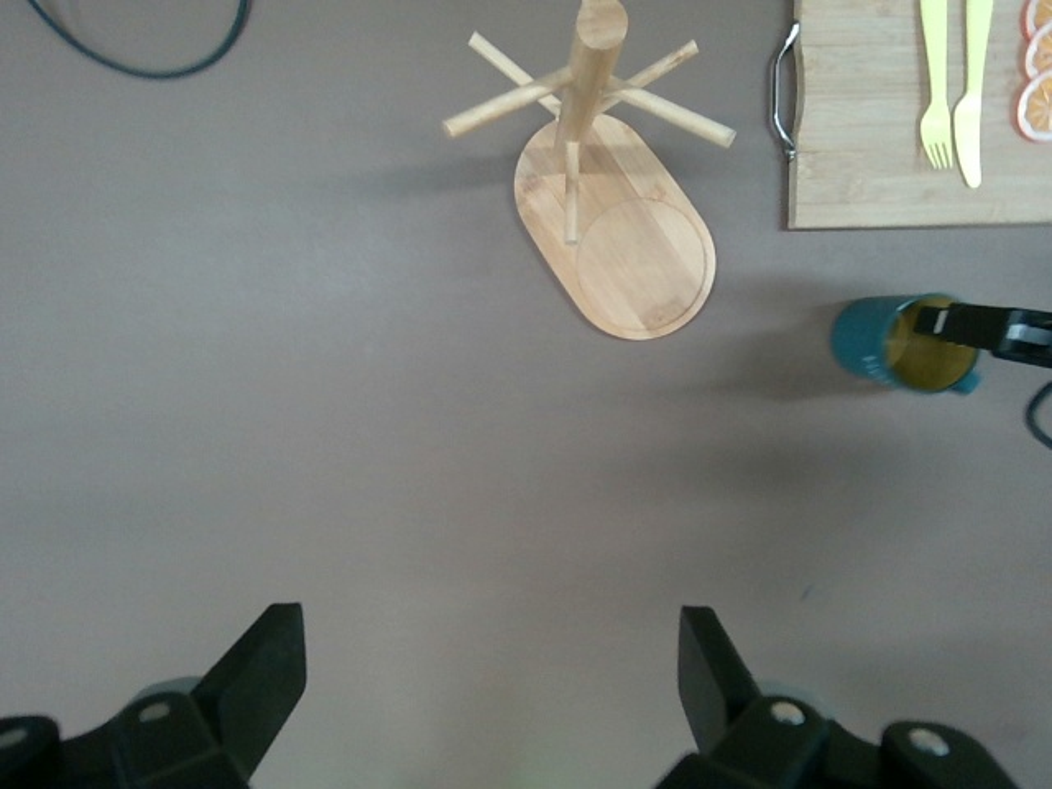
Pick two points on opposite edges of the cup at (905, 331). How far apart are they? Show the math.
Actual span ≈ 7.8 cm
Opposite edges: (905, 296), (905, 388)
Span in the image = 388 - 296 = 92 px
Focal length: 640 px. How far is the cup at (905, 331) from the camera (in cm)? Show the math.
Distance from the camera = focal length · actual span / span in the image = 640 · 7.8 / 92 = 54.3 cm
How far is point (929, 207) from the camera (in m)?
0.571
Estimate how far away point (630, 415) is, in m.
0.613
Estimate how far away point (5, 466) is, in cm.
61.6
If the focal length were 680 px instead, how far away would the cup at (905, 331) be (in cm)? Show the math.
Distance from the camera = focal length · actual span / span in the image = 680 · 7.8 / 92 = 57.7 cm
